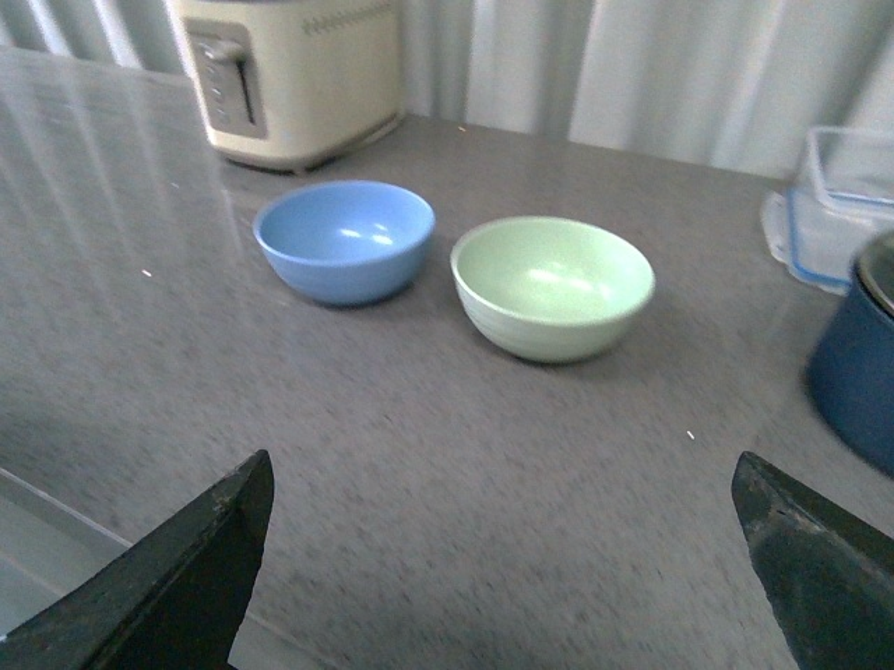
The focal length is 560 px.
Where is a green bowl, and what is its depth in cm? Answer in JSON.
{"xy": [555, 286], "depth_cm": 43.5}
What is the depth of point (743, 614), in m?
0.249
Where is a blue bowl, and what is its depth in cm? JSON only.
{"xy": [345, 237], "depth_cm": 48.1}
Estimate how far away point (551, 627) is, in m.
0.245
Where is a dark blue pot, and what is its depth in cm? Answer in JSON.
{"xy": [855, 351], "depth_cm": 31.7}
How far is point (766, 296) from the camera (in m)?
0.457
